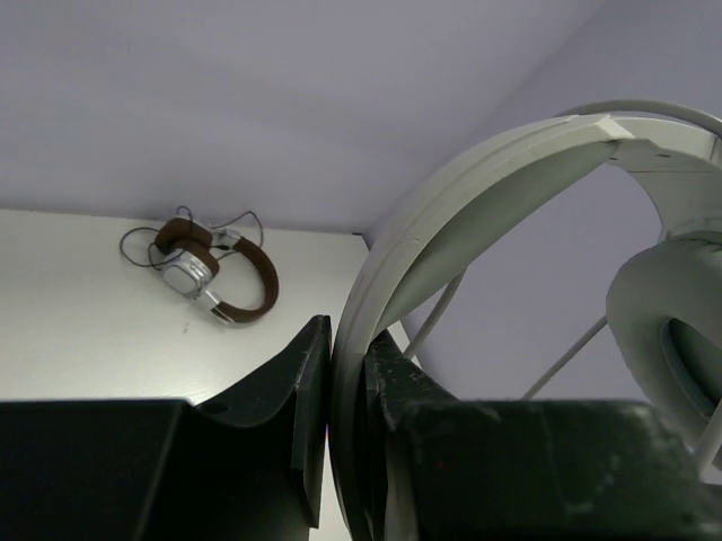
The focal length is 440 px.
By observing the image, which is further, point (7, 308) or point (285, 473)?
point (7, 308)

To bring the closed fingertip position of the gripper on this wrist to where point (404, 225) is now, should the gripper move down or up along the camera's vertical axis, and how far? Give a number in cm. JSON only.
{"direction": "up", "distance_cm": 2.9}

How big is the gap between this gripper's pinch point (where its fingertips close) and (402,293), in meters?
0.036

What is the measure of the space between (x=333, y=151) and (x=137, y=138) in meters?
0.293

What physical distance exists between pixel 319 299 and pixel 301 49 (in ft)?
1.391

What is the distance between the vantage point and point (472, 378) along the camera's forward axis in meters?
0.829

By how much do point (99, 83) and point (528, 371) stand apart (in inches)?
28.85

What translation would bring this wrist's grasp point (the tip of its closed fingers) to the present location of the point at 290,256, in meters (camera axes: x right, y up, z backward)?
(-0.132, 0.054, -0.673)

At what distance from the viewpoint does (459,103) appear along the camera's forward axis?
0.739 metres

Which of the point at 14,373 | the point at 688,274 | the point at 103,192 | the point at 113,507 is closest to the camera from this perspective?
the point at 113,507

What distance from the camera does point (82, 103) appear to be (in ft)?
1.574

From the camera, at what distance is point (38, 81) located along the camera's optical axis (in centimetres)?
44.1

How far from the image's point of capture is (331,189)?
81.1 cm

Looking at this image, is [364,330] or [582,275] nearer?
[364,330]

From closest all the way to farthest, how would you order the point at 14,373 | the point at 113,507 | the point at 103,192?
1. the point at 113,507
2. the point at 14,373
3. the point at 103,192

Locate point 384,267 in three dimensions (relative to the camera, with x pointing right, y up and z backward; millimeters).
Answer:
(5, 2, -110)

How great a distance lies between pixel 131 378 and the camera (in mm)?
538

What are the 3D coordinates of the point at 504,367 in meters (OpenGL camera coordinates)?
(0.250, -0.162, -0.783)

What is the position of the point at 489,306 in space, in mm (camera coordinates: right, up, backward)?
(227, -53, -804)

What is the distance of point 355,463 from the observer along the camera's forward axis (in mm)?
112

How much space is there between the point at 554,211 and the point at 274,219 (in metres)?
0.489

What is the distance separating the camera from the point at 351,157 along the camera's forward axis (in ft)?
2.465

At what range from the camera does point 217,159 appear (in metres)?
0.634

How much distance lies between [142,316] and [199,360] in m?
0.095

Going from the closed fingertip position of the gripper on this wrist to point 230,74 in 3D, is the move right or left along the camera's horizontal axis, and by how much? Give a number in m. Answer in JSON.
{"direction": "left", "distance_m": 0.154}

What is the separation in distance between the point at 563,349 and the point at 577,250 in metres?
0.161

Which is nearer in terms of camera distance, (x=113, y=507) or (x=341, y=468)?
(x=113, y=507)
